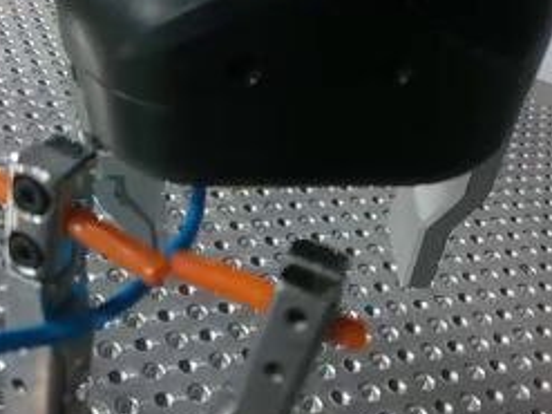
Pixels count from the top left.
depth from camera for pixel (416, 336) Roughly 12.5 inches.
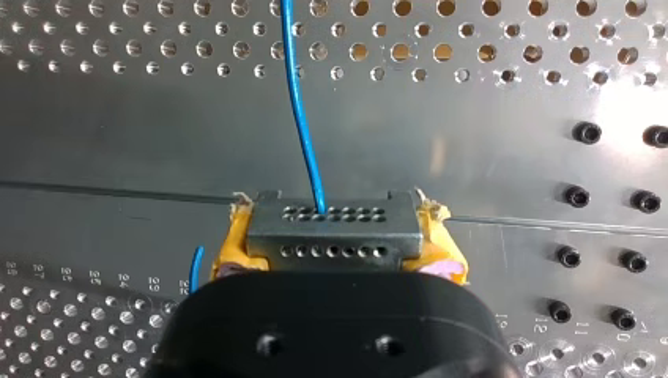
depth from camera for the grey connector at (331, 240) Roughly 4.5 inches.
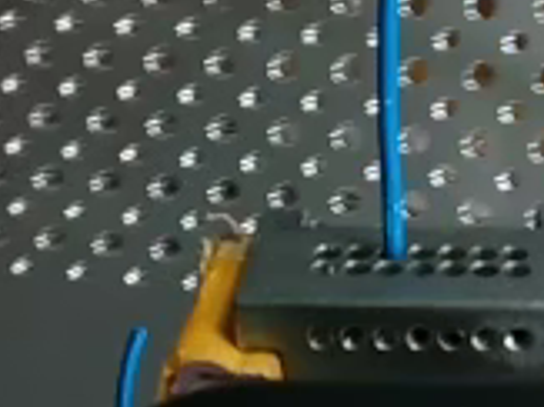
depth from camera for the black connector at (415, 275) Roughly 4.7 inches.
